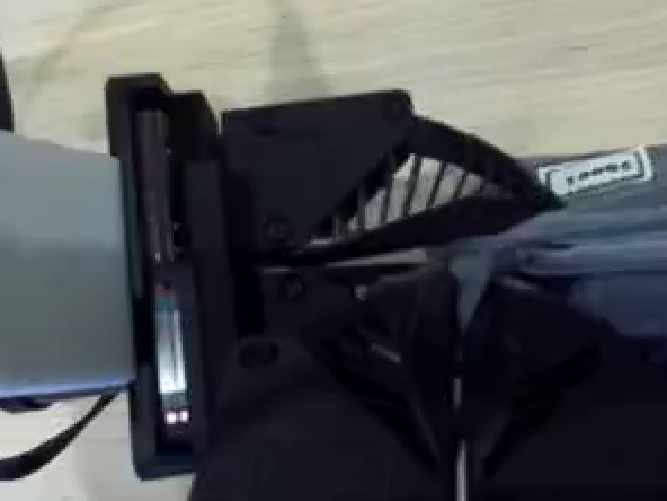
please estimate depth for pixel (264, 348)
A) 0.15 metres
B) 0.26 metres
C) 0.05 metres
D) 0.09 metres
A)

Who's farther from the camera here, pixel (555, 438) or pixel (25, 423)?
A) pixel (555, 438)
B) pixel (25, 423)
B)

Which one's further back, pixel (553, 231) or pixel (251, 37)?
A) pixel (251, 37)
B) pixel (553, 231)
A)

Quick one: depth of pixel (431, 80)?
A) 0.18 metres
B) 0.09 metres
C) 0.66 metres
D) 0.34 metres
D)

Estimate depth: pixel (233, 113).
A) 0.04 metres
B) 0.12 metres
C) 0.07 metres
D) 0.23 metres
D)

